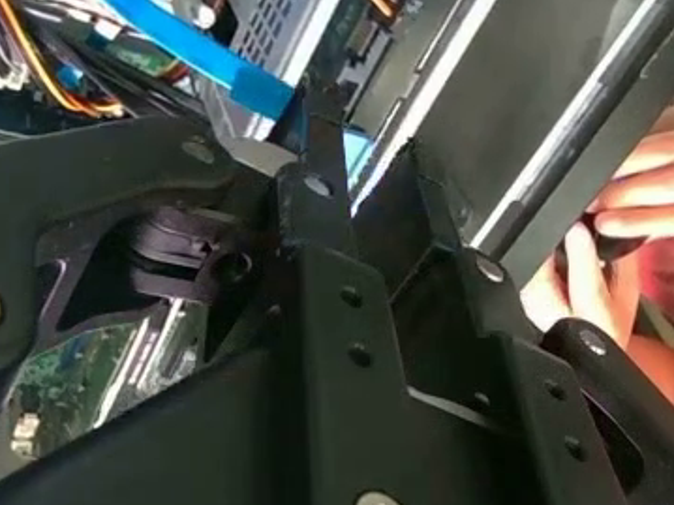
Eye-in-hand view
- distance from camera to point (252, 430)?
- ~0.076 metres
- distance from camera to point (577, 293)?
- ~0.473 metres
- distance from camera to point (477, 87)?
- ~0.283 metres
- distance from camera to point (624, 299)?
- ~0.520 metres
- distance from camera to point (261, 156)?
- ~0.124 metres
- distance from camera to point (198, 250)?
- ~0.108 metres
